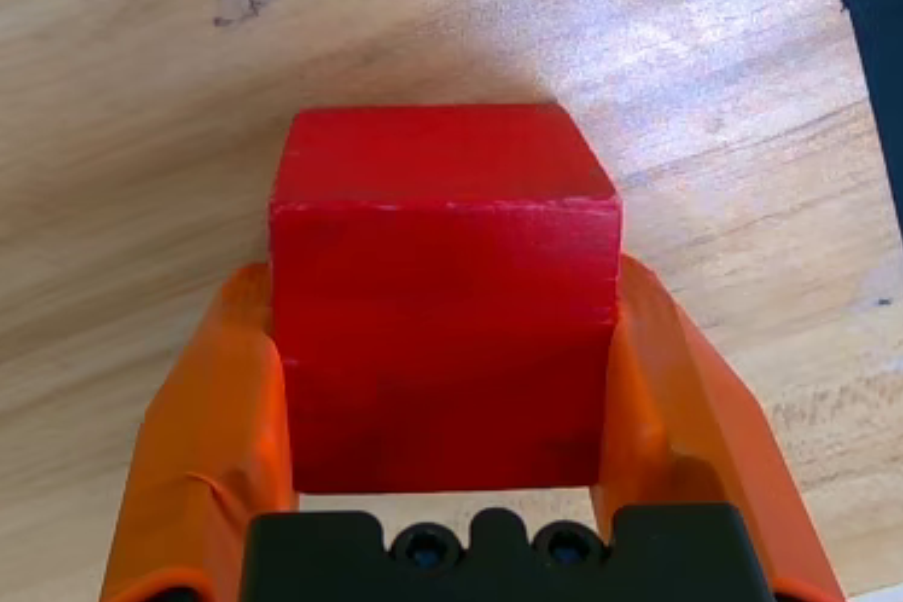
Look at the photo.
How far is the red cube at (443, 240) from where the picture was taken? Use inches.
4.1 in.

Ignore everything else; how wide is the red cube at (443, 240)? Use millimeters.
39 mm.

